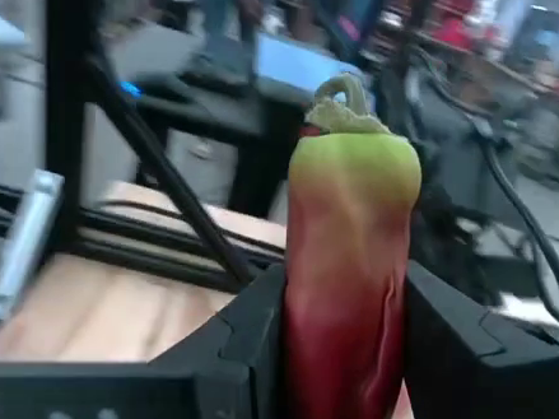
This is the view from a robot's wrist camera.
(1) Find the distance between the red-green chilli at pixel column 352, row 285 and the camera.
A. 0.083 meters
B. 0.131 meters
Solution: A
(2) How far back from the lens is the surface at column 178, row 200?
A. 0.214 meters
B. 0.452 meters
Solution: B
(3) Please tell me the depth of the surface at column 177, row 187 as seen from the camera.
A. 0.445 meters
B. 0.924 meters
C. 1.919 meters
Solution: A
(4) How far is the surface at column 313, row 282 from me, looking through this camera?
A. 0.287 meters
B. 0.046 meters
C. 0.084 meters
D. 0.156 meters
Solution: C
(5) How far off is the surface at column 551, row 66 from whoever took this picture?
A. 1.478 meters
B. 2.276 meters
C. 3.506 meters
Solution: C
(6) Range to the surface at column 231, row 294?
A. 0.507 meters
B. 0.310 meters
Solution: A
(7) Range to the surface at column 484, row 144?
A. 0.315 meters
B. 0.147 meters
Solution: A
